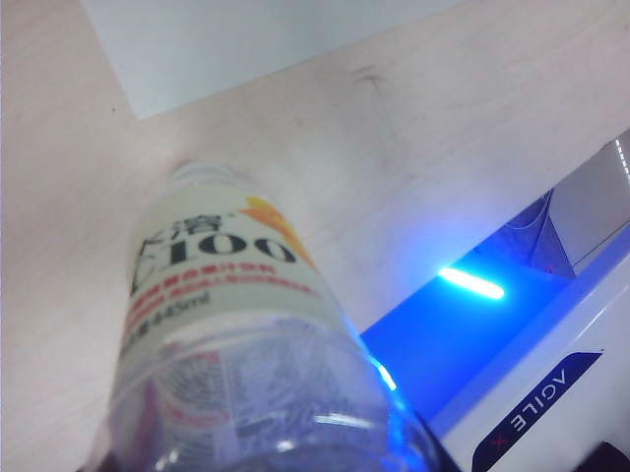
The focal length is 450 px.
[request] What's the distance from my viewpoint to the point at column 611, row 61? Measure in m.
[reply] The point at column 611, row 61 sits about 0.308 m away.
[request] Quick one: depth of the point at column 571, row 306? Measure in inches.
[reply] 14.4 in or so.
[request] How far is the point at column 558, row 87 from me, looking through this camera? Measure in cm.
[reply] About 30.0 cm.
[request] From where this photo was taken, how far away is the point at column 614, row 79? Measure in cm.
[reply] The depth is 31.2 cm.
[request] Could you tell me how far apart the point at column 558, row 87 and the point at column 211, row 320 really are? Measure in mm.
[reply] Around 306 mm.
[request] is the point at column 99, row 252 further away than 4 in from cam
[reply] yes
